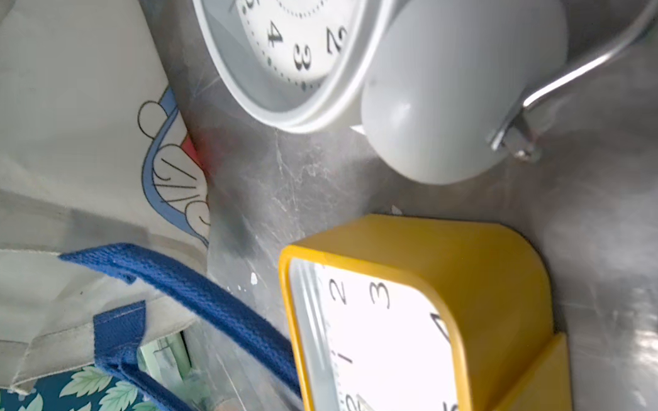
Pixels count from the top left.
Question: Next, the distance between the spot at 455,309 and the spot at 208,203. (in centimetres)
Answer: Around 28.7 centimetres.

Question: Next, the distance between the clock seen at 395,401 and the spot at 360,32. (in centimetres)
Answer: Around 10.9 centimetres.

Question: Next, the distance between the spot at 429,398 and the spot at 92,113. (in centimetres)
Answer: Around 25.7 centimetres.

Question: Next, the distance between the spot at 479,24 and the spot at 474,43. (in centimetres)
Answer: Around 0.3 centimetres.

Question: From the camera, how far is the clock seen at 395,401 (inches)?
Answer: 5.5 inches from the camera.

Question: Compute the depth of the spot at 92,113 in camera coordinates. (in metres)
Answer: 0.279 metres.

